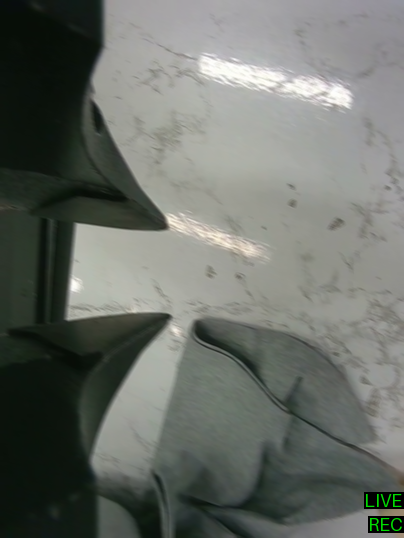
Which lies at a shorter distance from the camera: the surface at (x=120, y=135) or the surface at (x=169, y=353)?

The surface at (x=120, y=135)

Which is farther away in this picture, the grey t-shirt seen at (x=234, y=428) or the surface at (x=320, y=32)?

The grey t-shirt seen at (x=234, y=428)

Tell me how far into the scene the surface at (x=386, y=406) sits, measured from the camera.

25.8 centimeters

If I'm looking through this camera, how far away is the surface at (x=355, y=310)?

24.4 centimeters

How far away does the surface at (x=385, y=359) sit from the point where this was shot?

24.8 centimeters

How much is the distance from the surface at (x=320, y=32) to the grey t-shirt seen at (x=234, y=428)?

30.3 centimeters

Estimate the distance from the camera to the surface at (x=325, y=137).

21.7 centimeters

